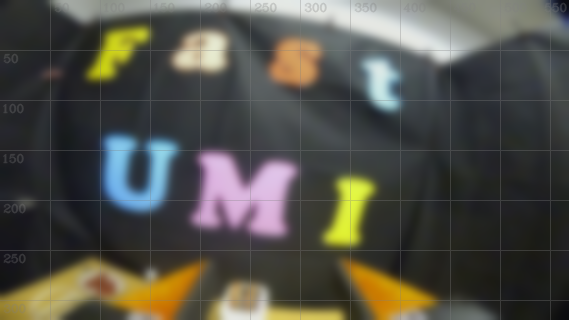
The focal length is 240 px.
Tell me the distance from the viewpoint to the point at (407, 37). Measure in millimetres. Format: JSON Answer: {"estimate_mm": 967}
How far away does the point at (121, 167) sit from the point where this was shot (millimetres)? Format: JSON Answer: {"estimate_mm": 716}
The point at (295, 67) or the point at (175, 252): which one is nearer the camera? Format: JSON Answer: {"estimate": "point at (175, 252)"}
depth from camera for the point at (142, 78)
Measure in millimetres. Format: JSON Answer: {"estimate_mm": 774}
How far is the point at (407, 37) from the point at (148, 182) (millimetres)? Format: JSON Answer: {"estimate_mm": 1436}
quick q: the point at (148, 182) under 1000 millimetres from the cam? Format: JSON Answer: {"estimate": true}
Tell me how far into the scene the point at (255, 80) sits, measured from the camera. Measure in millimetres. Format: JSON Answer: {"estimate_mm": 836}
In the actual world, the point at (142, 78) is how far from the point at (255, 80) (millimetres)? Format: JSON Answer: {"estimate_mm": 466}
